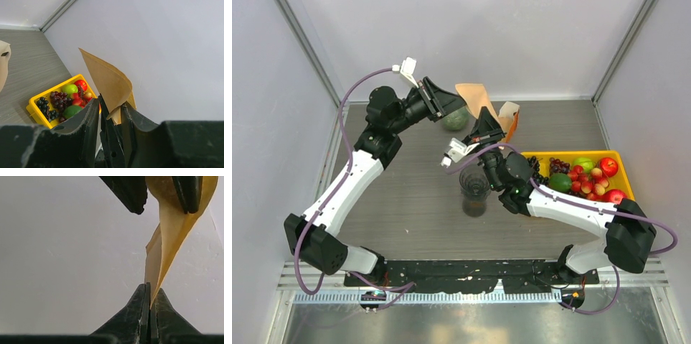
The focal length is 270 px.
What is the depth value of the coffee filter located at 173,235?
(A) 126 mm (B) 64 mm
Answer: A
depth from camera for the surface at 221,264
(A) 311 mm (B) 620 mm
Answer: B
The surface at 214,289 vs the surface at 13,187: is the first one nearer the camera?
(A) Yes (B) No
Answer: B
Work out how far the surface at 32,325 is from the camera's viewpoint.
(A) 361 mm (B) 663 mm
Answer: B
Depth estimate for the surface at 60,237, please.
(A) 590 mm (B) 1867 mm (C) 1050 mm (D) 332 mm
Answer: A
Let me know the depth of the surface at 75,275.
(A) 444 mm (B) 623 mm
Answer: B
